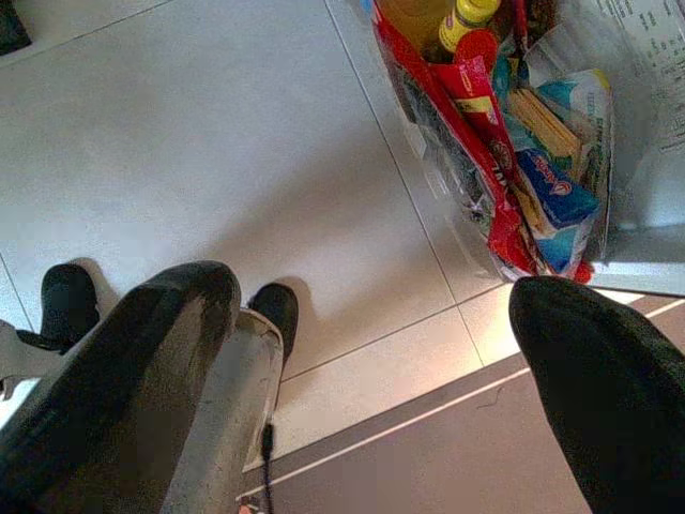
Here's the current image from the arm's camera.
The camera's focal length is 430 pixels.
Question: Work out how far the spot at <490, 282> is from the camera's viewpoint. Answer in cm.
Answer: 66.2

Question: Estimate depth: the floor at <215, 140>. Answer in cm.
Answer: 62.9

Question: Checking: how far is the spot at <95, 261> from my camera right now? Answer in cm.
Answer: 63.1

